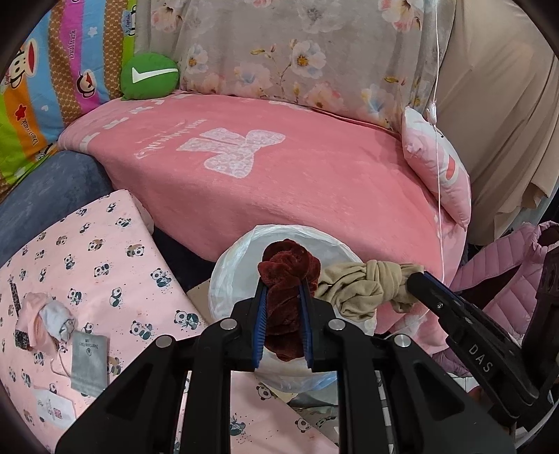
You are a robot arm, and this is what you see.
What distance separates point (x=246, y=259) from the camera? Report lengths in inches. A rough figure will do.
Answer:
13
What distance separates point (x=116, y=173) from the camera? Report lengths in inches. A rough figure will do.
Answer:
19
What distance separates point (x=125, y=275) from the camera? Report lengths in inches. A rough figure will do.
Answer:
10
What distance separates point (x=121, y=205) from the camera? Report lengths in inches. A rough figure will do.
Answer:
14
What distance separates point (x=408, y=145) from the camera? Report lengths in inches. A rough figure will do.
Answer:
20
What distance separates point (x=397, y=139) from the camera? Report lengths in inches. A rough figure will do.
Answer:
31
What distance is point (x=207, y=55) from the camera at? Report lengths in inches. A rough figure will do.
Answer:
29
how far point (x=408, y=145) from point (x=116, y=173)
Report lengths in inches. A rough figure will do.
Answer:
33
